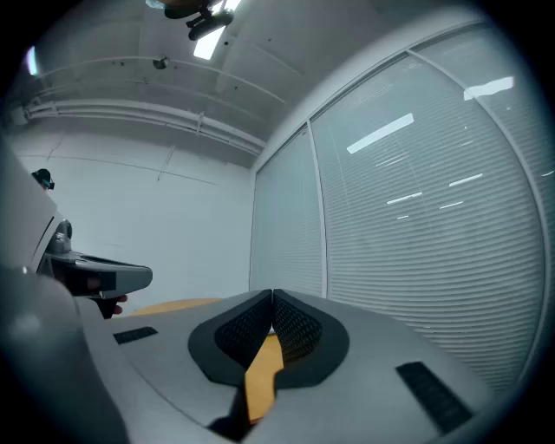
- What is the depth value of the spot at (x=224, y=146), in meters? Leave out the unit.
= 2.026
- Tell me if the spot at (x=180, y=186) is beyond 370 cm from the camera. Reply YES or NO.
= NO
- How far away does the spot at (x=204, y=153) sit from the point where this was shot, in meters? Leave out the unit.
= 1.790
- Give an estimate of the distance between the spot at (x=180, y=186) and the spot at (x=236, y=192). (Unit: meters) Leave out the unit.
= 0.820
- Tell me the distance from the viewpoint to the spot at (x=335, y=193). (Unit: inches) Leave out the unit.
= 29.8
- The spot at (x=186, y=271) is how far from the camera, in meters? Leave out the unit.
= 1.368
